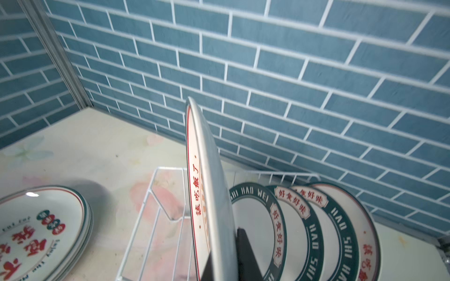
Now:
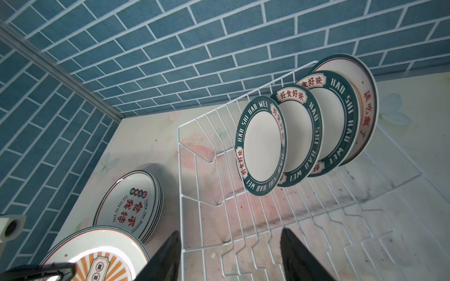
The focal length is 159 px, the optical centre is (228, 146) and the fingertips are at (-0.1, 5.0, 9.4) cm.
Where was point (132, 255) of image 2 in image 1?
out of view
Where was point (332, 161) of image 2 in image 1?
out of view
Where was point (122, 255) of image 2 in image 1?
out of view
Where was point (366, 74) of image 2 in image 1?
[370, 225]
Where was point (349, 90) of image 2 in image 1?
[351, 232]
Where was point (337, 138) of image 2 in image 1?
[326, 276]
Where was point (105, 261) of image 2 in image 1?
out of view
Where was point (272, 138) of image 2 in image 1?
[262, 242]
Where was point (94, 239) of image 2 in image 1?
out of view
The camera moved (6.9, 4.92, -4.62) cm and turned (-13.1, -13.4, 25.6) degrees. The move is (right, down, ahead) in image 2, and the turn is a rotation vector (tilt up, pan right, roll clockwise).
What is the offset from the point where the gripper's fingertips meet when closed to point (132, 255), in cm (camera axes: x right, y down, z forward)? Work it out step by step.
Same point in image 1: out of view, so can't triangulate
Depth by eye: about 23.1 cm
Right of the camera: about -14.2 cm
Down from the camera: about 14.8 cm
Offset = (right, down, depth) - fingertips = (-14.2, 14.8, 23.1) - (-0.1, 5.0, 9.4) = (-14.1, 9.8, 13.7) cm
Between the fingers? no
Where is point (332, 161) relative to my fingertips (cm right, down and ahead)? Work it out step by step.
Same point in image 1: out of view, so can't triangulate
Depth by eye: about 25.6 cm
Right of the camera: about 16.8 cm
Down from the camera: about 2.2 cm
Offset = (right, down, depth) - fingertips = (16.8, 2.2, 25.6) - (-0.1, 5.0, 9.4) = (16.9, -2.8, 16.2) cm
Between the fingers? no
